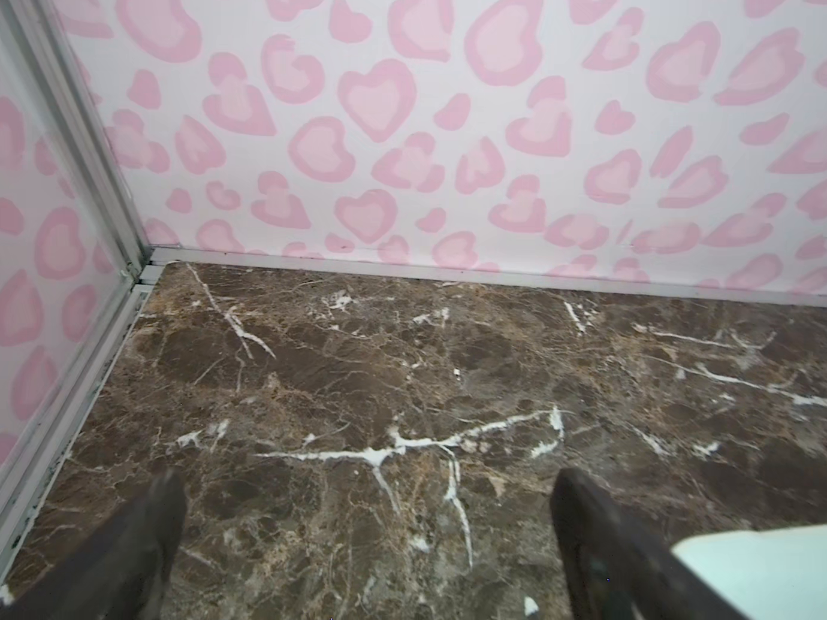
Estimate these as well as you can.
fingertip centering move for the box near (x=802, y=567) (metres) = right by 0.32, then down by 0.24
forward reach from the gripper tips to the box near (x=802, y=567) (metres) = 0.11
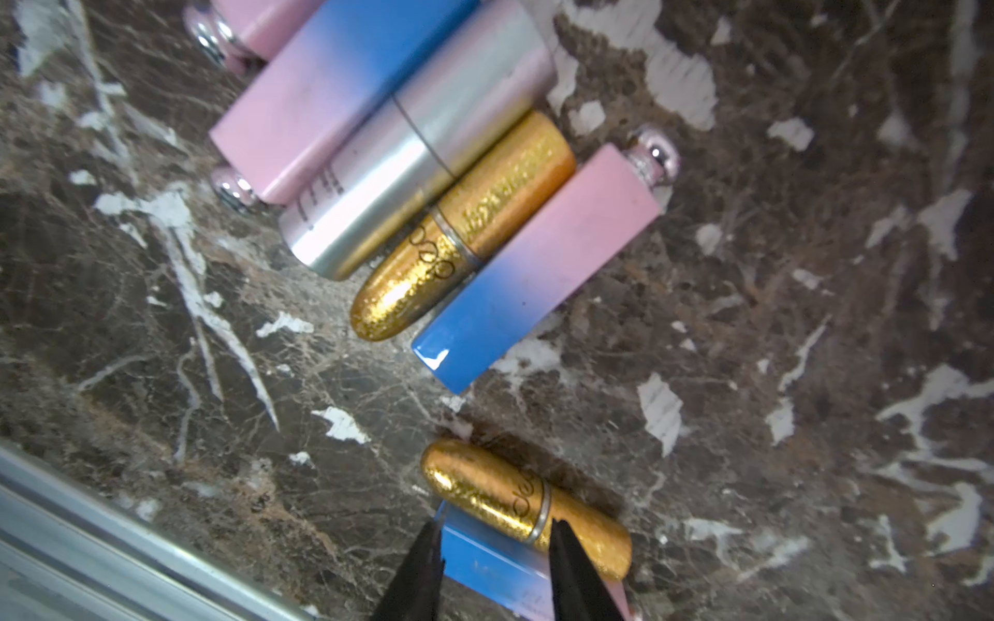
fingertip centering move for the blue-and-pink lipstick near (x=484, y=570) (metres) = left by 0.00, then down by 0.03
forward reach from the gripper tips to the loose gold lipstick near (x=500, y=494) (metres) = 0.01
